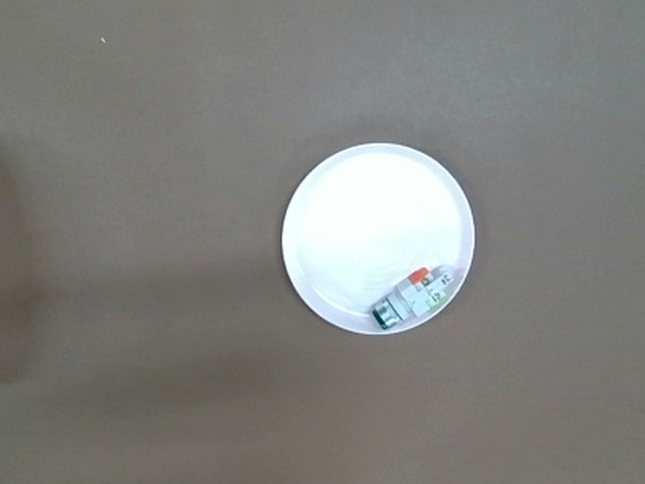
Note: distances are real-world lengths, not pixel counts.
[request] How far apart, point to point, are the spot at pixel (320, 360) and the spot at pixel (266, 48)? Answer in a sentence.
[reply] The Euclidean distance from the spot at pixel (320, 360) to the spot at pixel (266, 48) measures 30.8 cm.
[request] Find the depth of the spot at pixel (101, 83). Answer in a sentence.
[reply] In camera coordinates, the spot at pixel (101, 83) has a depth of 59.6 cm.
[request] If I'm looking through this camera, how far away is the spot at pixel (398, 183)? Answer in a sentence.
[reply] The depth of the spot at pixel (398, 183) is 60.1 cm.
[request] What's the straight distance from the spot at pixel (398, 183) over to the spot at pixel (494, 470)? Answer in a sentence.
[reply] As the crow flies, the spot at pixel (398, 183) to the spot at pixel (494, 470) is 32.0 cm.
